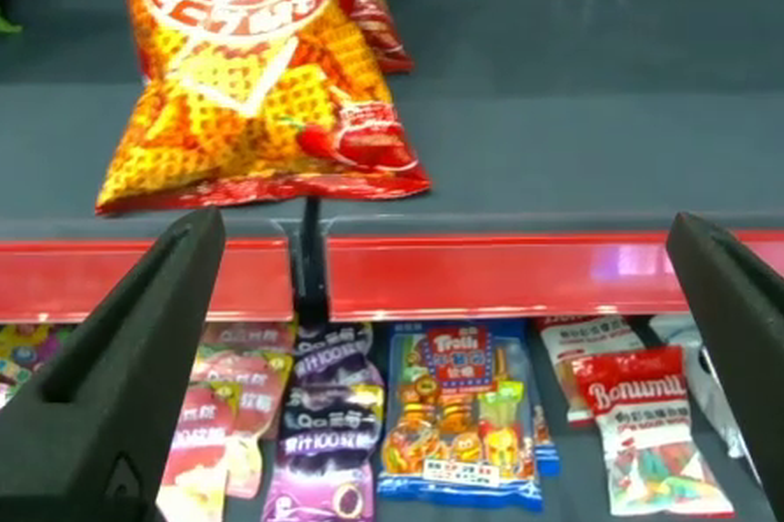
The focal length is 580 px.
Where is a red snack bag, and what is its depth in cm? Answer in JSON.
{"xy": [628, 382], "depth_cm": 53.6}
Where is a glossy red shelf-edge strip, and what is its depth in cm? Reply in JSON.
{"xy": [429, 276], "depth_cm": 22.5}
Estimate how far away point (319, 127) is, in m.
0.215
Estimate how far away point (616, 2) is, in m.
0.379
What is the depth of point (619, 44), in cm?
33.8
